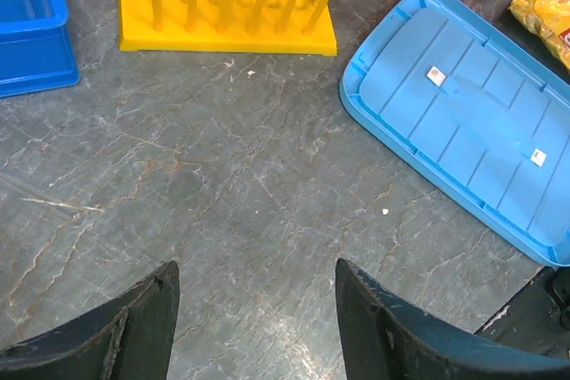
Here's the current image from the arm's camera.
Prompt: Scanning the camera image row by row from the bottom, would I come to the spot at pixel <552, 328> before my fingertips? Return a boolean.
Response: true

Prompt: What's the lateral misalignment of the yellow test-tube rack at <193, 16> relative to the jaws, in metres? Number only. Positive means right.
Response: -0.064

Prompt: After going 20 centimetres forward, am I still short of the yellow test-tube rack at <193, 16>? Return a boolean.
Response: true

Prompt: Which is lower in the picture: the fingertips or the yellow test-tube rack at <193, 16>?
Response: the fingertips

